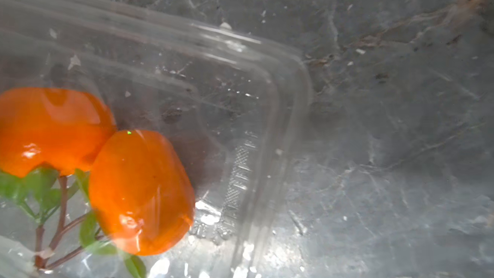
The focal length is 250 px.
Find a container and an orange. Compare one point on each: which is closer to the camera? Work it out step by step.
Container: pixel (191, 80), depth ≈ 15.9 cm
Orange: pixel (141, 189), depth ≈ 13.0 cm
Depths: 13.0 < 15.9
Closer to the camera: orange
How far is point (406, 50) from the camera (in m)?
0.130
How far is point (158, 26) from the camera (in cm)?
15.8
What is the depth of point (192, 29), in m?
0.154
